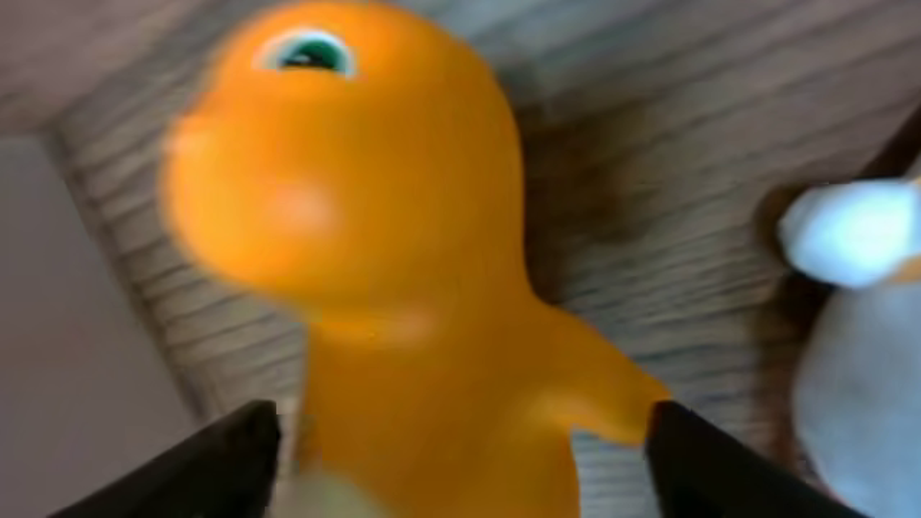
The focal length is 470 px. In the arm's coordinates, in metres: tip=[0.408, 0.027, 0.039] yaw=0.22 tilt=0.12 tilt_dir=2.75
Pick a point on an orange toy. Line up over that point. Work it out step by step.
Orange toy: pixel (343, 194)
Where the gripper would land: (455, 428)
Gap right in the image: about -0.014 m
Gap up in the image: about 0.051 m
Image right, in the arm's axes = (cos(yaw), sin(yaw)) = (cos(0.22), sin(0.22)) = (0.976, 0.218)
Image up, in the arm's axes = (-sin(yaw), cos(yaw)) = (-0.218, 0.976)
Move = gap right * image right + gap up * image up = -0.014 * (0.976, 0.218) + 0.051 * (-0.218, 0.976) = (-0.025, 0.047) m
Goal = tip + move = (0.408, 0.027) + (-0.025, 0.047) = (0.383, 0.074) m
Length of the move = sqrt((-0.025)^2 + 0.047^2) = 0.053 m
Lined up already (within 0.02 m)? 0.053 >= 0.02, so no
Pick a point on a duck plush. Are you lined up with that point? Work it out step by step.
Duck plush: pixel (852, 222)
Where the gripper would land: (455, 428)
Gap right in the image: about 0.077 m
Gap up in the image: about 0.040 m
Image right, in the arm's axes = (cos(yaw), sin(yaw)) = (cos(0.22), sin(0.22)) = (0.976, 0.218)
Image up, in the arm's axes = (-sin(yaw), cos(yaw)) = (-0.218, 0.976)
Move = gap right * image right + gap up * image up = 0.077 * (0.976, 0.218) + 0.040 * (-0.218, 0.976) = (0.066, 0.056) m
Goal = tip + move = (0.408, 0.027) + (0.066, 0.056) = (0.474, 0.083) m
Length of the move = sqrt(0.066^2 + 0.056^2) = 0.087 m
Lined up (within 0.02 m)? 0.087 >= 0.02, so no
